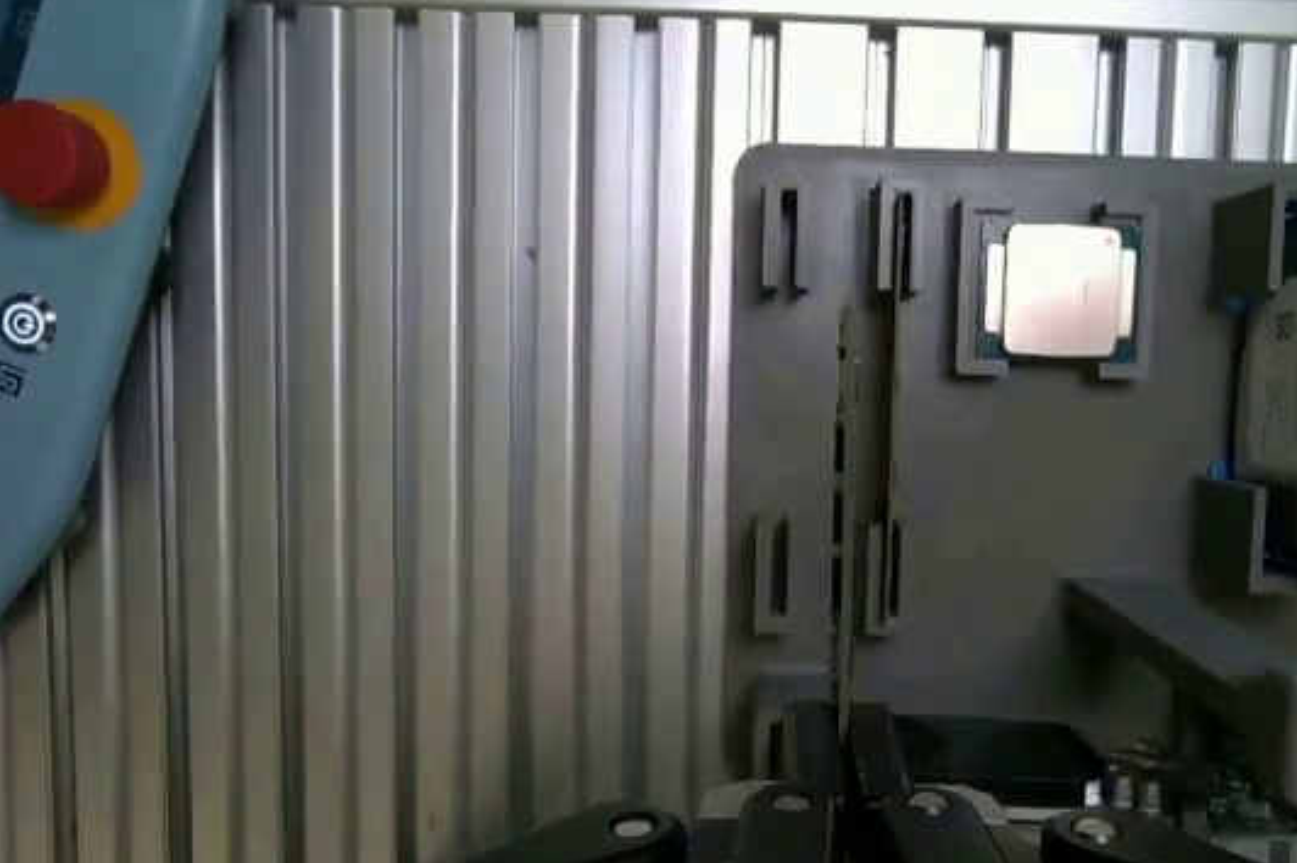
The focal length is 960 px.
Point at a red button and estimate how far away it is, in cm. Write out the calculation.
Pixel: (40, 154)
Opposite edges: (43, 101), (43, 210)
Span in pixels = 210 - 101 = 109 px
Real span ≈ 2.9 cm
Depth = focal length × real span / span in pixels = 960 × 2.9 / 109 = 25.5 cm
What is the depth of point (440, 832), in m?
0.339
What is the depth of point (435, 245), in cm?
32.4
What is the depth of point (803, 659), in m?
0.330
